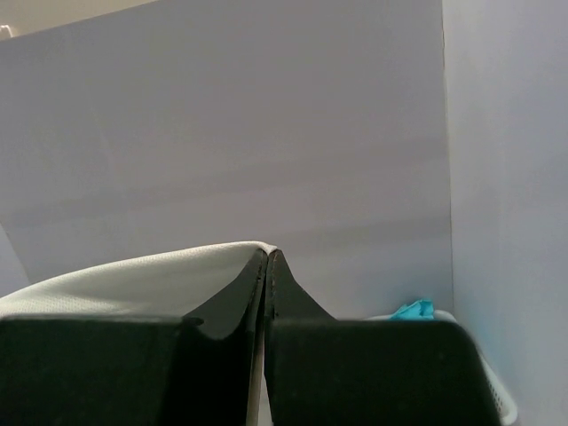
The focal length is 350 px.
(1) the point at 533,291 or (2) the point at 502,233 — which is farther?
(2) the point at 502,233

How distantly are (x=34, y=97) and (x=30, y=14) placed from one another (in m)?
0.18

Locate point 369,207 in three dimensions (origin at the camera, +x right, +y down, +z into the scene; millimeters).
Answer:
(210, -27, 857)

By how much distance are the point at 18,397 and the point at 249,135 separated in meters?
0.82

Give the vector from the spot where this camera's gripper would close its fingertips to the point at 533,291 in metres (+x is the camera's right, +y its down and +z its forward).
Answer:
(0.385, 0.094, 0.371)

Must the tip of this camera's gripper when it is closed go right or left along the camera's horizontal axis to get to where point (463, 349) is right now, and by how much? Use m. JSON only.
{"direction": "right", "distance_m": 0.023}

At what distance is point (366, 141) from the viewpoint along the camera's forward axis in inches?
31.56

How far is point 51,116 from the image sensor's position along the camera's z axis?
0.85m

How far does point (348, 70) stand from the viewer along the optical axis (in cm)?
75.0

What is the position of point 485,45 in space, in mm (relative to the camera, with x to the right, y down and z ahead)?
(332, -284, 566)

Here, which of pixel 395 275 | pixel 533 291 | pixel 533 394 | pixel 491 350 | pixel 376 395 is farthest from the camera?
pixel 395 275

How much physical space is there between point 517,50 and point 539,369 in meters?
0.48

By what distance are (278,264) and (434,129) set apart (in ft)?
2.52

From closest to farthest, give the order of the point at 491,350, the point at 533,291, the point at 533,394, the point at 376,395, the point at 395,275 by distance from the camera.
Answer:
1. the point at 376,395
2. the point at 533,291
3. the point at 533,394
4. the point at 491,350
5. the point at 395,275

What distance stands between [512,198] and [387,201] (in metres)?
0.32

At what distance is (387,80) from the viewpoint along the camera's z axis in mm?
749

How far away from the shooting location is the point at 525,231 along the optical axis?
52.1 centimetres

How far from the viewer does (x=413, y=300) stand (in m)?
0.94

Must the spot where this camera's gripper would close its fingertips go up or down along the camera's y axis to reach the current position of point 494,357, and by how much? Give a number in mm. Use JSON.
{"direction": "down", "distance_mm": 266}

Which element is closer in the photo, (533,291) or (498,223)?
(533,291)

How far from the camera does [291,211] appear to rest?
87.9cm

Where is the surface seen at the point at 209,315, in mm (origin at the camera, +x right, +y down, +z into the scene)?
(-17, 22, 79)

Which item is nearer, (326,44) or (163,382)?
(163,382)

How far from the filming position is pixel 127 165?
0.88m

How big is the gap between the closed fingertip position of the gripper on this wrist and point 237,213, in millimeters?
754

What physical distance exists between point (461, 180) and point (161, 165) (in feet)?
2.31

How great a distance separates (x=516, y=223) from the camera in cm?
54.4
